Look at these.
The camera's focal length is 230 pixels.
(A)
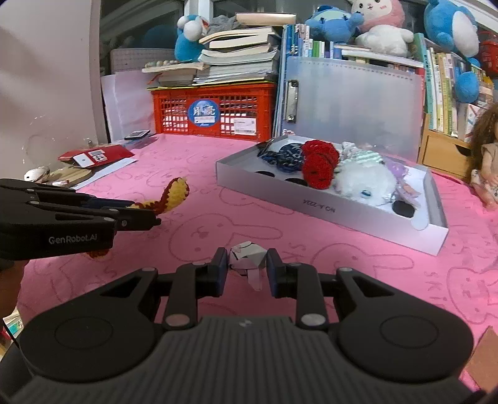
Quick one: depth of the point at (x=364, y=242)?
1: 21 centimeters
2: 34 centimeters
1

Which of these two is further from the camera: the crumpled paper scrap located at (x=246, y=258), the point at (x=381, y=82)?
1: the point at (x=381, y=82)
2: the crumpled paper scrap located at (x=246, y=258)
1

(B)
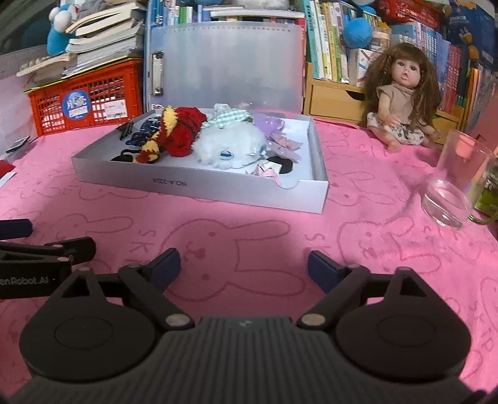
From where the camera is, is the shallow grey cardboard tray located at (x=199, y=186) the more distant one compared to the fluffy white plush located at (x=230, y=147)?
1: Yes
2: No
2

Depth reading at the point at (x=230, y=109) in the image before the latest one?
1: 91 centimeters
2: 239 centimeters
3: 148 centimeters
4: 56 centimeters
4

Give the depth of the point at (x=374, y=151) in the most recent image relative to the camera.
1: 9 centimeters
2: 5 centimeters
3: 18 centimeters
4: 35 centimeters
4

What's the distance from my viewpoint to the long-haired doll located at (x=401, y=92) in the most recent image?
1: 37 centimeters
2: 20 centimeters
1

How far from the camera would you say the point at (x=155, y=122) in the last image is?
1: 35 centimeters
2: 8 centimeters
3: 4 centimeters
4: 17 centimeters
1

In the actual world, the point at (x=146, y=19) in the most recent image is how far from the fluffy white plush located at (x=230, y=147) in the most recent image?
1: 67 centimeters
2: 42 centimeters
2

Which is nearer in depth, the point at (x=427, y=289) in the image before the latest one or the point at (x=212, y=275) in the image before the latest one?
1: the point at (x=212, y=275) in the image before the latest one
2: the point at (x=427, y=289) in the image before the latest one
1

